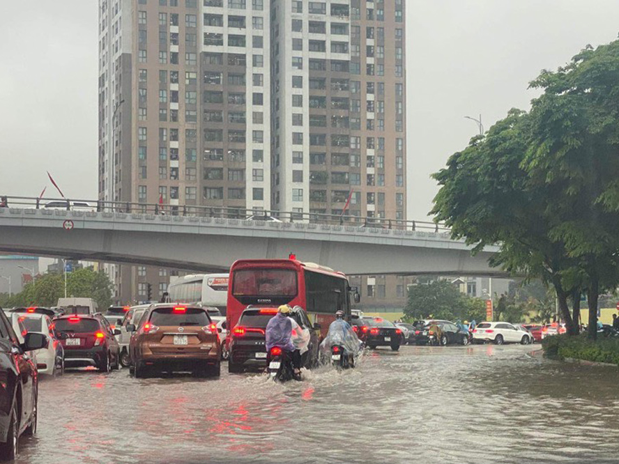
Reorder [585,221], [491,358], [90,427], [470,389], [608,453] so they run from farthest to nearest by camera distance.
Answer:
[491,358], [585,221], [470,389], [90,427], [608,453]

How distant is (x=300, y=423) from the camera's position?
14.1m

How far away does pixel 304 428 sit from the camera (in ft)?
44.5

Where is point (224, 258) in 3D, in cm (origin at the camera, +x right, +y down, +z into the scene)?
(-469, 149, 6141)

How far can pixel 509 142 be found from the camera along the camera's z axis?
3316 centimetres

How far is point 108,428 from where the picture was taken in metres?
13.7

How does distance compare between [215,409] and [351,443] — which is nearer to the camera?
[351,443]

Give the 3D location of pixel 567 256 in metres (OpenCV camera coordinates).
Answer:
(8.01, 0.75, 34.51)

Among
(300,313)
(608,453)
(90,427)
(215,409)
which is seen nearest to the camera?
(608,453)

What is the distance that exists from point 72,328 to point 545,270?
16681mm

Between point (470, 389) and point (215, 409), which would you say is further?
point (470, 389)

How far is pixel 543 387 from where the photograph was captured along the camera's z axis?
21636 mm

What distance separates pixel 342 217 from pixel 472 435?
2110 inches

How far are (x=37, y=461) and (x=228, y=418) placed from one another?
15.4ft

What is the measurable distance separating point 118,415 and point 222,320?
2179cm

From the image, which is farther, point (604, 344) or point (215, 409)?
point (604, 344)

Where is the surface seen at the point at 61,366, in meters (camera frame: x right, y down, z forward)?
(-5.87, 3.18, 26.25)

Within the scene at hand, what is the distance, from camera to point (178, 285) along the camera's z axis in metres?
52.9

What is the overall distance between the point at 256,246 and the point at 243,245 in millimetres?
830

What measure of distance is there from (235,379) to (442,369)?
683cm

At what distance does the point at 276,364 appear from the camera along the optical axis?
73.7 feet

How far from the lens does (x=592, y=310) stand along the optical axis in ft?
121

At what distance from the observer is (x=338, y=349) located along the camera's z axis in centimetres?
2715
